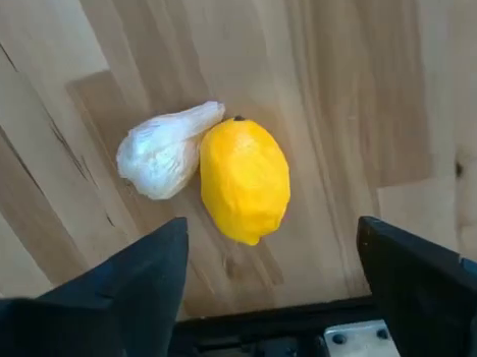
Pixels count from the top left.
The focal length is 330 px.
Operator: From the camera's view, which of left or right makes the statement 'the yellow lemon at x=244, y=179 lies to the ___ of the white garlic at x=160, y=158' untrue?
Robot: left
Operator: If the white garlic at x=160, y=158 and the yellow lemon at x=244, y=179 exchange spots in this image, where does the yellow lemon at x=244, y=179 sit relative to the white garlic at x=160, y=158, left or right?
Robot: left
